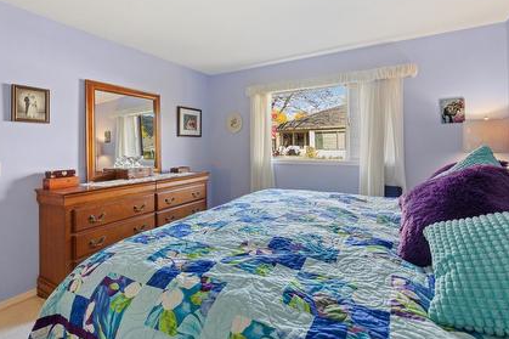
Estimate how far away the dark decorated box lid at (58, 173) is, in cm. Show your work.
Edge pixels: (44, 174), (76, 172)
Physical size ~ 28.6 cm
Size in pixels = sqrt((76 - 44)**2 + (174 - 172)**2) = 32 px
Focal length ~ 270 px
Distance from the camera = focal length * physical size / size in pixels = 270 * 28.6 / 32 = 241.3 cm
